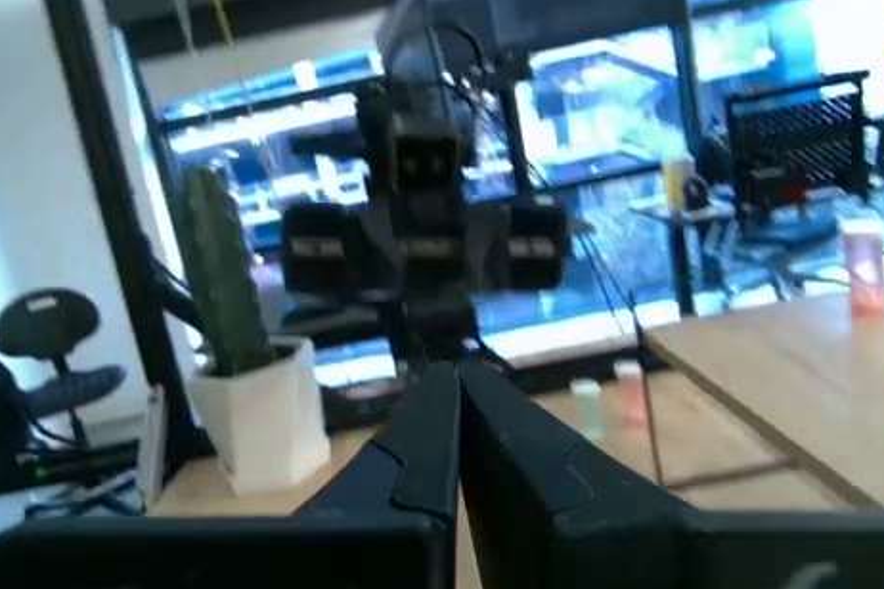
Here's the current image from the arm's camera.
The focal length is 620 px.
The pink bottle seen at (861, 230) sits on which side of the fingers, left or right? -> Right.
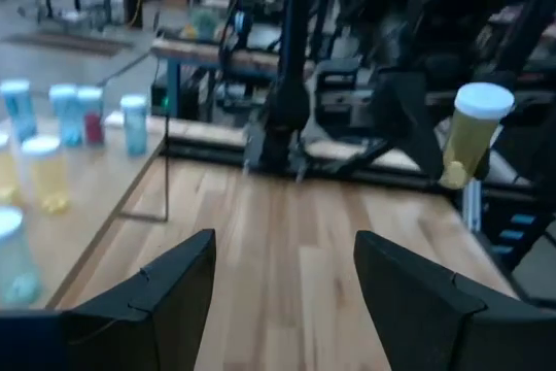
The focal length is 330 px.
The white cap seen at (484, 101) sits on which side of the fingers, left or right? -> Right.
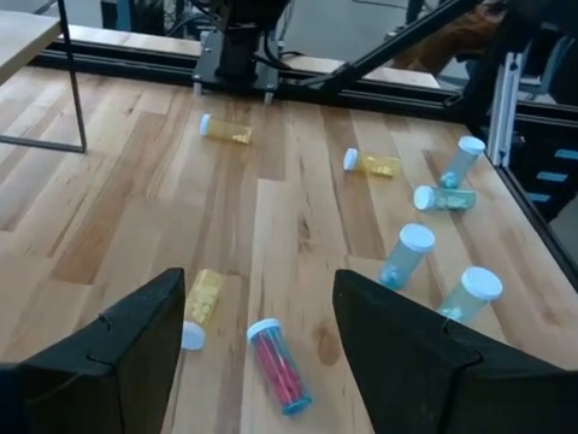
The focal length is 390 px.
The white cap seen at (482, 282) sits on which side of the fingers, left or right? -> Right.
